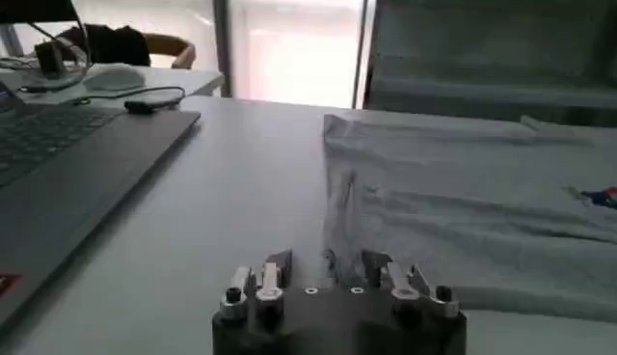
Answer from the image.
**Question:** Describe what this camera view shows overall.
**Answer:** A dark gripper with metal fingers points across a pale tabletop toward a wrinkled grey piece of fabric on the right. Part of a laptop is on the left. Behind the table are another desk with cables on it, a chair and a bright window area.

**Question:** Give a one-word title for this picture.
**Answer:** Workspace

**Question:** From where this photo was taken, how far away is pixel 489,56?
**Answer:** 130.6 centimetres

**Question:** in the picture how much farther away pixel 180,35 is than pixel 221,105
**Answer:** 111.4 centimetres

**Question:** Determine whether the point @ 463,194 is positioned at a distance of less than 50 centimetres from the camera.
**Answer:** Yes

